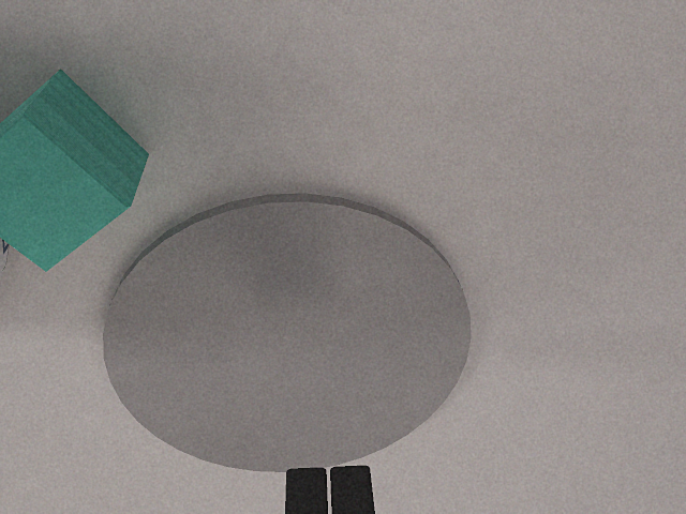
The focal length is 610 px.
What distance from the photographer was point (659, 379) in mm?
194

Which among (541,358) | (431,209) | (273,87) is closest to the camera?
(273,87)

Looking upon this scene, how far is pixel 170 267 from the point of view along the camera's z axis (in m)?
0.14

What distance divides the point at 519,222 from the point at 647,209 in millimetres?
33

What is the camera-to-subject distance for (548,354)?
182 mm

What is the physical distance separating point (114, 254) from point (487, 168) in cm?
9.1

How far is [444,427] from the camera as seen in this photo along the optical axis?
196mm

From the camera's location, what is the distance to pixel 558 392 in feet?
0.63

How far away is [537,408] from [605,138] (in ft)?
0.30

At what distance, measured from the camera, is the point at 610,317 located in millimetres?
176

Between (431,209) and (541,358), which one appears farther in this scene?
(541,358)

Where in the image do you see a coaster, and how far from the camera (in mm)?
[286,333], 161 mm

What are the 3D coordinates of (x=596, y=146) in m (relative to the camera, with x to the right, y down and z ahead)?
(0.059, -0.026, 0.143)

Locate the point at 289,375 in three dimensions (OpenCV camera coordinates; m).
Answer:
(-0.015, 0.033, 0.170)

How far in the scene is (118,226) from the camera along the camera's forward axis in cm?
14.1

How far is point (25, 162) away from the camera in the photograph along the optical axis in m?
0.10

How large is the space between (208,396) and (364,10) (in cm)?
11.0

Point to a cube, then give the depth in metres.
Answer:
(49, 174), 0.107 metres

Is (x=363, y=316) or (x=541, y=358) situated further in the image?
(x=541, y=358)
